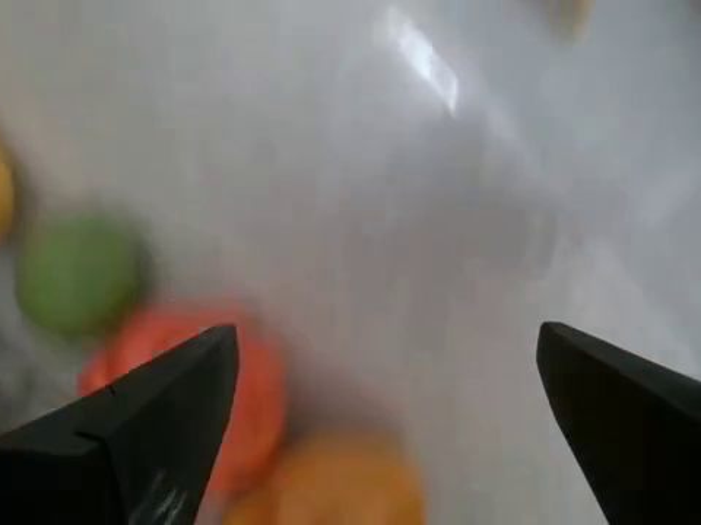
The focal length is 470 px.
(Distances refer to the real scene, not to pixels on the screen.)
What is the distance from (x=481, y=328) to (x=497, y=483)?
0.079 m

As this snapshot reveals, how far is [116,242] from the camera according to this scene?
0.201m

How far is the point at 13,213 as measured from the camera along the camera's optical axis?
0.232 metres

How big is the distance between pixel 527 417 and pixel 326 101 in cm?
16.9

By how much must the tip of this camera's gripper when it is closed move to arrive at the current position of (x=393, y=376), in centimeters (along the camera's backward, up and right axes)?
(-11.3, -3.5, 1.1)

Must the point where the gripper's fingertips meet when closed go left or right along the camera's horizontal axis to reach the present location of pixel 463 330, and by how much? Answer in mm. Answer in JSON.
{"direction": "right", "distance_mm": 42}

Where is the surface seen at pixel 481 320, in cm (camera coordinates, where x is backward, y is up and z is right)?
(-21.1, -2.6, 5.8)

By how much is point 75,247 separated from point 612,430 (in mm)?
197

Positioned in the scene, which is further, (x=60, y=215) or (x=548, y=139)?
(x=60, y=215)

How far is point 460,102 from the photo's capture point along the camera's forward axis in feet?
0.637

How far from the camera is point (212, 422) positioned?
9.0 centimetres

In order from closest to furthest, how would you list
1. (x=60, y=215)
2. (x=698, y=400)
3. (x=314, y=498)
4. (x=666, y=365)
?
(x=698, y=400), (x=314, y=498), (x=666, y=365), (x=60, y=215)

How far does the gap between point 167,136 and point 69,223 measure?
0.187 ft

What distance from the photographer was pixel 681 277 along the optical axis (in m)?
0.196

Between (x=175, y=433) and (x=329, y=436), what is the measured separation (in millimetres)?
162

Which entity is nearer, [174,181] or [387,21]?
[387,21]

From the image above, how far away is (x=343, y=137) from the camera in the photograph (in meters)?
0.203

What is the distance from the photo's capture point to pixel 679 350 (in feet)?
0.661

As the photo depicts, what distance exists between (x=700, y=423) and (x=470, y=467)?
18.0 centimetres

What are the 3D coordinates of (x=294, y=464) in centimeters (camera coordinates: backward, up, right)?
(-19.0, -8.2, -2.3)

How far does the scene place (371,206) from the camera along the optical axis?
20.8cm

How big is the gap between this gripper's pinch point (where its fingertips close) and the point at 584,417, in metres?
0.042

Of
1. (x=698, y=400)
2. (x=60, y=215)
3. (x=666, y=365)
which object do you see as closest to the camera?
(x=698, y=400)

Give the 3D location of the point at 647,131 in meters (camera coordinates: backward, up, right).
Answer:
(-0.187, 0.052, 0.117)

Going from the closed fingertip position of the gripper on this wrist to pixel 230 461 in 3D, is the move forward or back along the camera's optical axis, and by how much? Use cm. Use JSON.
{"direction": "forward", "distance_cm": 6.8}

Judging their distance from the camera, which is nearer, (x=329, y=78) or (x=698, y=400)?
(x=698, y=400)

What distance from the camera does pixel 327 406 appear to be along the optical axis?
0.752 ft
